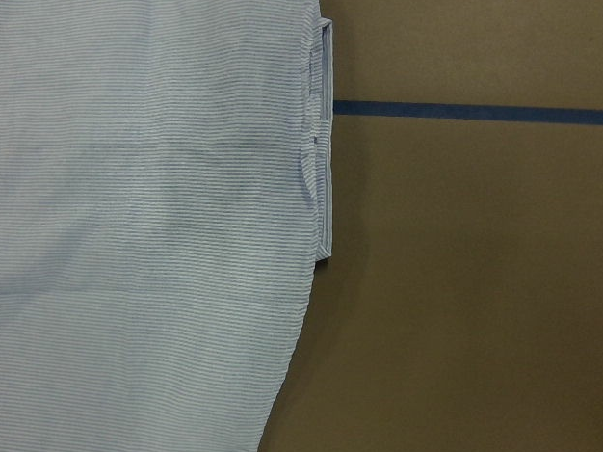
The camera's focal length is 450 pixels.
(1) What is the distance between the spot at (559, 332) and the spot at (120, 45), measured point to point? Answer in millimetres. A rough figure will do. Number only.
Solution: 359
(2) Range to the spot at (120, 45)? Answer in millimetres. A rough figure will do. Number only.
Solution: 328
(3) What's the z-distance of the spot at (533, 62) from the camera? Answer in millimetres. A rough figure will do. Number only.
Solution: 291
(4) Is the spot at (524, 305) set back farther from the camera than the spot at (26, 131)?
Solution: No
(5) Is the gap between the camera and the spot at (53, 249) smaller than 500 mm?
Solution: Yes
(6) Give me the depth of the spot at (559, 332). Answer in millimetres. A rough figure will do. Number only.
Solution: 278
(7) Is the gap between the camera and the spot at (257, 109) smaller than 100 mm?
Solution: No
